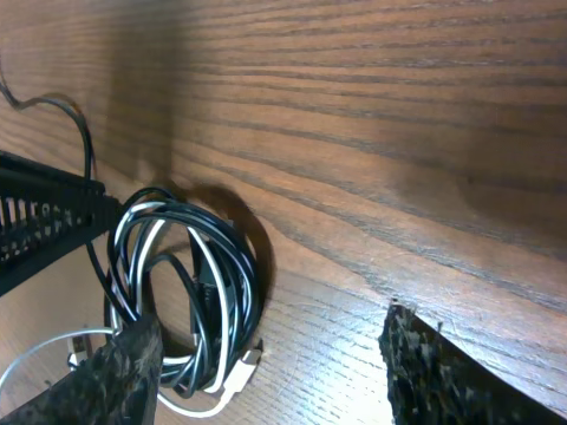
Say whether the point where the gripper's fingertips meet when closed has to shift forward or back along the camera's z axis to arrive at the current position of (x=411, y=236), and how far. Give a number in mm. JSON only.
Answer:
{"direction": "forward", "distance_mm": 51}

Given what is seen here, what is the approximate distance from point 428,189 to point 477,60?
4.6 cm

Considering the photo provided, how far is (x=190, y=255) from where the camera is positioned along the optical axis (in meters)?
0.216

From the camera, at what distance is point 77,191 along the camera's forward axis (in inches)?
7.54

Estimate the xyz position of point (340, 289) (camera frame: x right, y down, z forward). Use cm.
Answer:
(2.4, 3.2, 16.3)

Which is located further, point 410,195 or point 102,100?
point 102,100

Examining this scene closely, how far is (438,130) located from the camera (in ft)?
0.462

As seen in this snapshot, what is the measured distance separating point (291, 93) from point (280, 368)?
129 mm

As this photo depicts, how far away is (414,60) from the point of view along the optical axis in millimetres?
146

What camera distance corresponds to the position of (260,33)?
0.617 feet

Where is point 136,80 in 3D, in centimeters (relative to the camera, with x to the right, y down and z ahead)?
(-9.8, -8.7, 24.8)

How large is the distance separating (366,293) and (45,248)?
0.155 m

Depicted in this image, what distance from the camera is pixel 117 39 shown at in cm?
26.1

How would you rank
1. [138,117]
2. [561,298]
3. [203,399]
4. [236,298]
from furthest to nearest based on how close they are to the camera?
1. [138,117]
2. [203,399]
3. [236,298]
4. [561,298]

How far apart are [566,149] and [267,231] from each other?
0.385ft

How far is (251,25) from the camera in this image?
0.191 metres

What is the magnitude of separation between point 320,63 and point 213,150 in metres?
0.073

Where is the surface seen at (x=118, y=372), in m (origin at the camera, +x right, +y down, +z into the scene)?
(-0.034, 0.033, 0.076)

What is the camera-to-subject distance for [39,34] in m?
0.335

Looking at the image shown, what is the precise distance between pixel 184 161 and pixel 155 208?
0.034 m

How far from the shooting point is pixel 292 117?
177 mm

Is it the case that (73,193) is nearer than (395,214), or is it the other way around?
(395,214)

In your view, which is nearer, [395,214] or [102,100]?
[395,214]

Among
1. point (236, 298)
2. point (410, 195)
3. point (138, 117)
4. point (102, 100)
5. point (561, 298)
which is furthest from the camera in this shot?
point (102, 100)

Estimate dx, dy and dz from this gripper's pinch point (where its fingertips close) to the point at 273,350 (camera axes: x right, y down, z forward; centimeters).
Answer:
(0.1, 3.1, 8.8)

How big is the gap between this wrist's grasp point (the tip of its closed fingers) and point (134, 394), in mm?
31

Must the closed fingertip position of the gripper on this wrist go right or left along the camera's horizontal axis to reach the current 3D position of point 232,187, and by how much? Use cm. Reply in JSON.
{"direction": "left", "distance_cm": 2.1}
